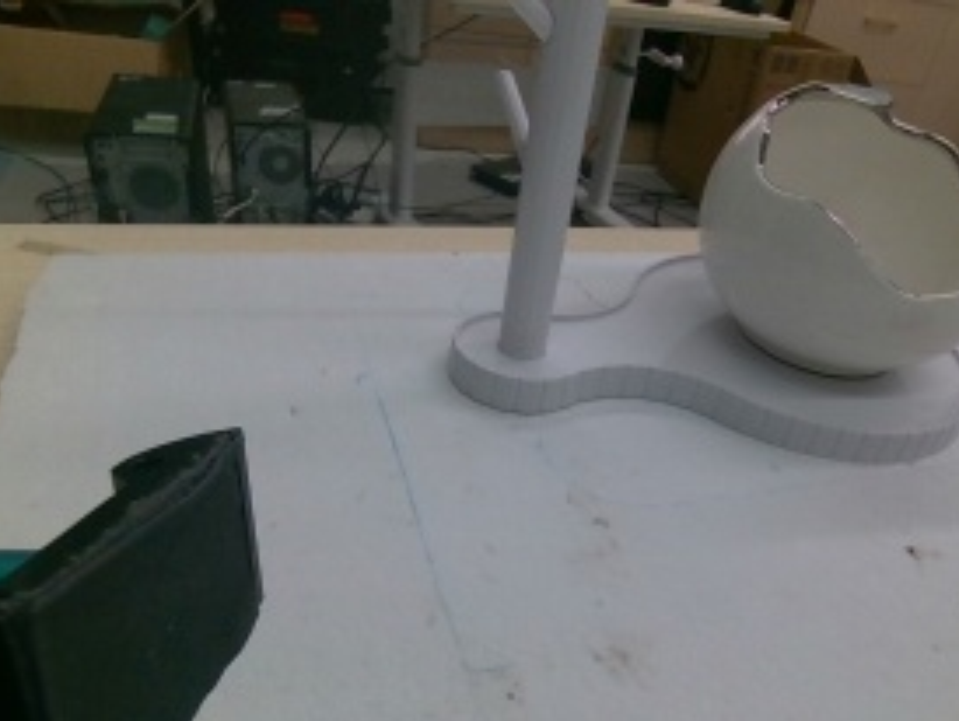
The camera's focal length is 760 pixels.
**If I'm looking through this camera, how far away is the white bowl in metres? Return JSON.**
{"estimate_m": 0.294}

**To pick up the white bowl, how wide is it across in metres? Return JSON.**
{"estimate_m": 0.123}

